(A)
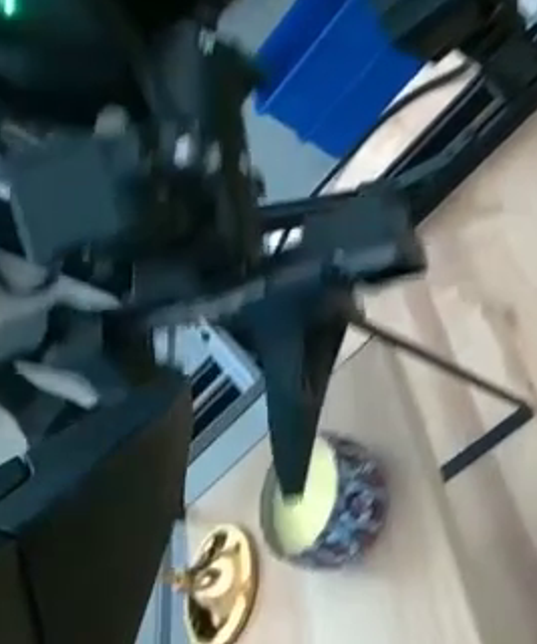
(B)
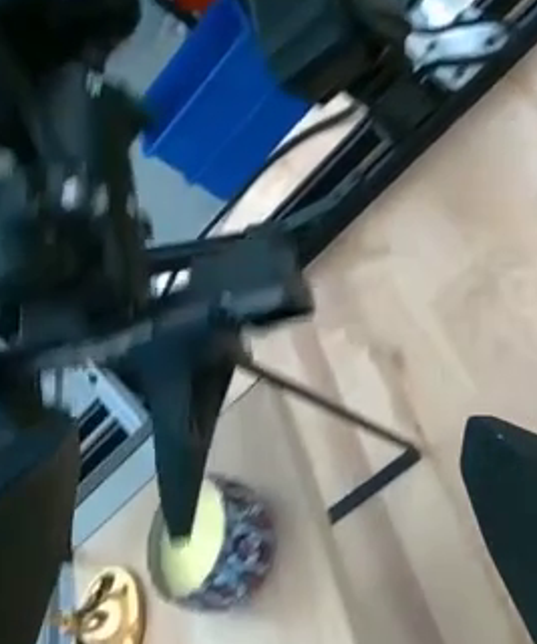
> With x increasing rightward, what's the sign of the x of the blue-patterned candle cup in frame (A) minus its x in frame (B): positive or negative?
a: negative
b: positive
b
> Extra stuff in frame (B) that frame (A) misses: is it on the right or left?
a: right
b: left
a
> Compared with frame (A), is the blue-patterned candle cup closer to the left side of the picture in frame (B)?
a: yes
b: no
a
